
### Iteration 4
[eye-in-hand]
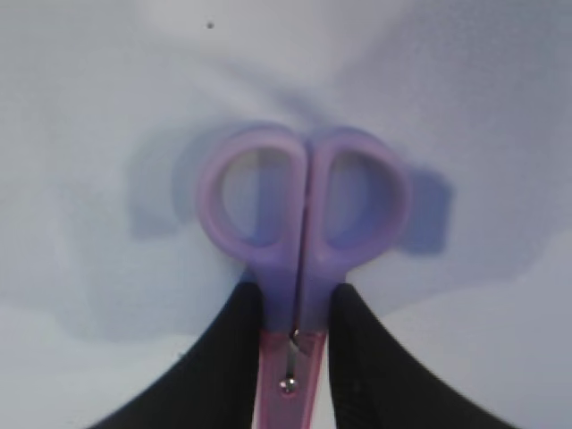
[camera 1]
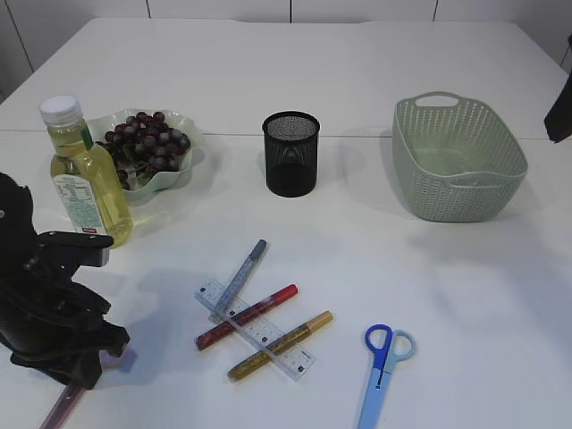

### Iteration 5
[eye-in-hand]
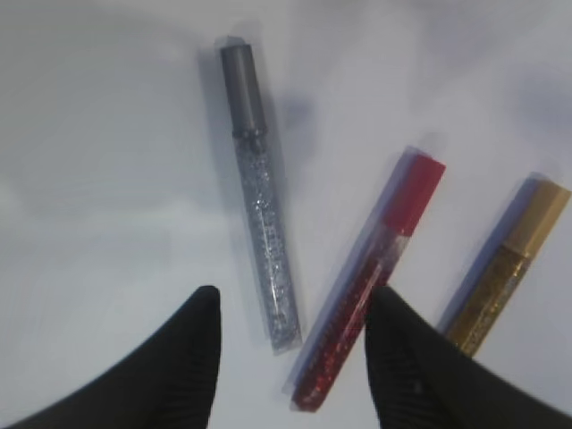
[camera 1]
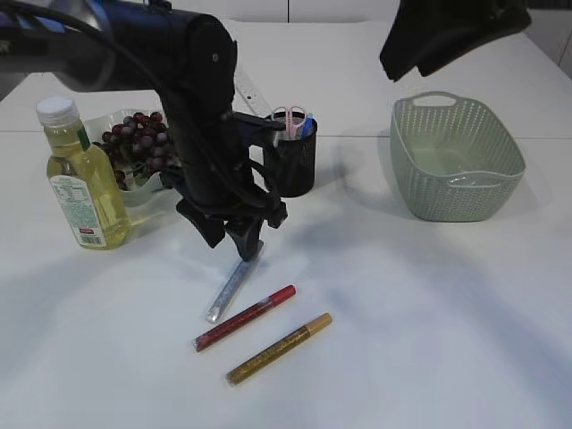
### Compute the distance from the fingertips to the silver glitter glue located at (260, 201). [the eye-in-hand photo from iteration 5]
~2.6 inches

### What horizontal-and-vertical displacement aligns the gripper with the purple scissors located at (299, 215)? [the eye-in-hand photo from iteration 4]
0.0 inches to the right, then 1.2 inches up

